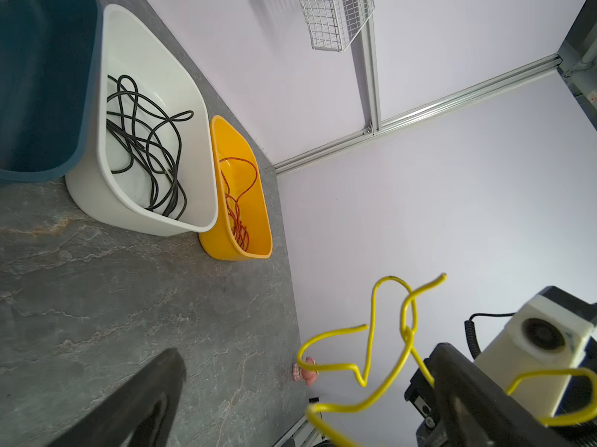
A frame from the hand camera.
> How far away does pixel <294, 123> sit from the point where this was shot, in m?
Depth: 0.824 m.
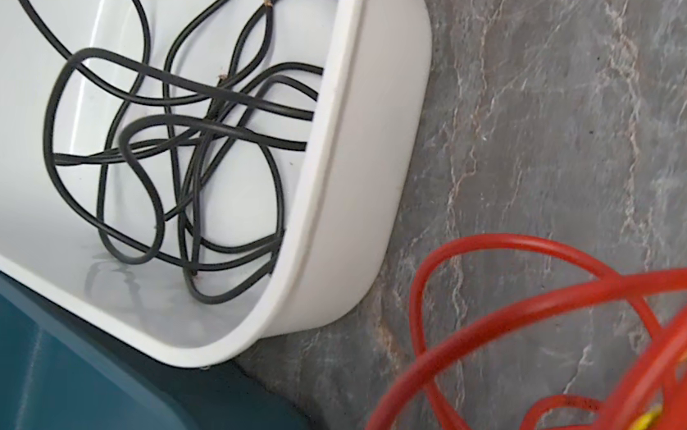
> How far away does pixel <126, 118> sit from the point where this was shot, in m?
Depth: 0.343 m.
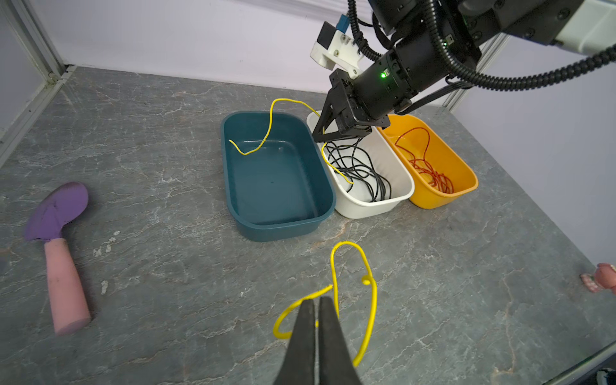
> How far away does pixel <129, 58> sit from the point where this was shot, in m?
Depth: 0.518 m.
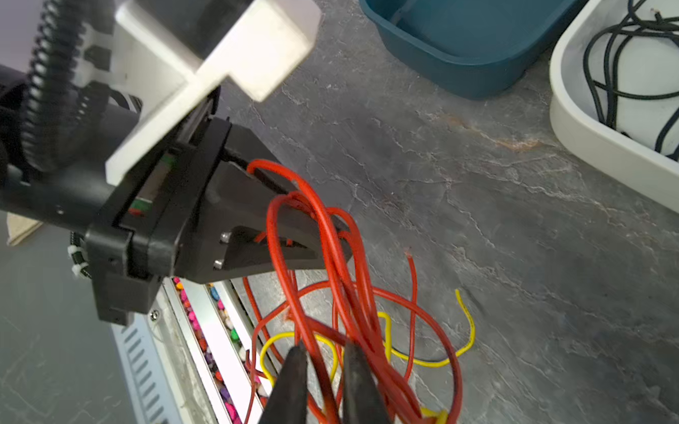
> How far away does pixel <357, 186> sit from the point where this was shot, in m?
Depth: 0.313 m.
